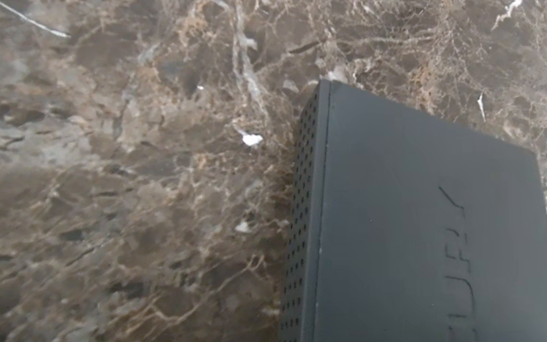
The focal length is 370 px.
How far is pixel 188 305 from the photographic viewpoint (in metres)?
0.11

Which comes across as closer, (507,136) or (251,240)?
(251,240)

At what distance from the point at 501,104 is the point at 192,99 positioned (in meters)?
0.17

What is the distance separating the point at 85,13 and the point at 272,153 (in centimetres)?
7.5

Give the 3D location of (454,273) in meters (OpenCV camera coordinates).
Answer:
(0.059, 0.031, 0.111)

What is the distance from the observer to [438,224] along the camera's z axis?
0.12 meters

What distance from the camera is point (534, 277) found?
0.12 metres

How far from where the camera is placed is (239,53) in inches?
6.03

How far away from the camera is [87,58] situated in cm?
13.4

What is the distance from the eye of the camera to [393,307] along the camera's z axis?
0.327 ft

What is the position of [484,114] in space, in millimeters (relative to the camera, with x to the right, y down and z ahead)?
(118, -30, 190)

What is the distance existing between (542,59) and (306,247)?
242mm

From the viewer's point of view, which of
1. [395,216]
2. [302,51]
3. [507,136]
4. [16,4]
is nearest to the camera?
[395,216]

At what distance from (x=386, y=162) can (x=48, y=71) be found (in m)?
0.11

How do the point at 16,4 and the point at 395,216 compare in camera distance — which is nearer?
the point at 395,216

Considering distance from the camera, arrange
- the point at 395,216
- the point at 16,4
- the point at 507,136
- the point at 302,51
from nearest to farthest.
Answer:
the point at 395,216, the point at 16,4, the point at 302,51, the point at 507,136

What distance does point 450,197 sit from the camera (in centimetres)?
12.2

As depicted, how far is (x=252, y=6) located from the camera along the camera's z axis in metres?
0.17

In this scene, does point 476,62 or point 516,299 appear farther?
point 476,62

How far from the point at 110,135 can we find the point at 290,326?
3.04 inches

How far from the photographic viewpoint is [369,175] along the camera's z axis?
11.5 cm

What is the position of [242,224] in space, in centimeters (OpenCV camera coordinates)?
(-0.9, 1.7, 12.7)

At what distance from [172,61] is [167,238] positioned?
0.197ft
